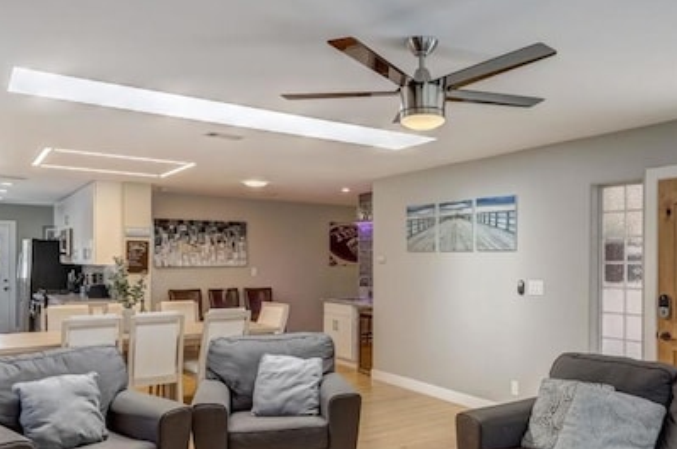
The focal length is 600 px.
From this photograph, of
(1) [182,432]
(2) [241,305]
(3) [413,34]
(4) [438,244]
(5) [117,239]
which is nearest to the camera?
(3) [413,34]

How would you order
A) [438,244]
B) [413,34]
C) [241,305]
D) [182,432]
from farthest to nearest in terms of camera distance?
[241,305], [438,244], [182,432], [413,34]

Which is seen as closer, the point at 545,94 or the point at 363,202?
the point at 545,94

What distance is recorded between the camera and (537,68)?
9.71ft

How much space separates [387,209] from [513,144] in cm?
223

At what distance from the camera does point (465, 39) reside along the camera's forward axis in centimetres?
265

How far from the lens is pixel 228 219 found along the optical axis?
9486mm

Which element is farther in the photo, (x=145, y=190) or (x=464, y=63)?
(x=145, y=190)

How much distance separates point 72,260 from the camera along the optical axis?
937cm

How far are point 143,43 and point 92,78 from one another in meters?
0.72

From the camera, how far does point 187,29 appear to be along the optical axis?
105 inches

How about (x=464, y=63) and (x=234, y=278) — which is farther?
(x=234, y=278)

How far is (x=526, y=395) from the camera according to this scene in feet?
16.3

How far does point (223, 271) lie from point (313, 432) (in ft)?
20.3

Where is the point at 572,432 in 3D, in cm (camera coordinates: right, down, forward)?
(113, 101, 275)

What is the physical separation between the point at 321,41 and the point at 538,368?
134 inches

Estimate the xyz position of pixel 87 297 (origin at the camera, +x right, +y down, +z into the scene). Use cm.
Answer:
(-340, 102, 860)

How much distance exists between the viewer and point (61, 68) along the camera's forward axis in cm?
326

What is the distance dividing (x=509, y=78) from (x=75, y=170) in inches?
202

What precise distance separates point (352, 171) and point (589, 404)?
414cm

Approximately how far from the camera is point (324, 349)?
13.4ft

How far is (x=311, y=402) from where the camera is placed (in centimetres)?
369

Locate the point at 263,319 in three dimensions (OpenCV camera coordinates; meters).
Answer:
(-0.79, 1.04, 6.59)
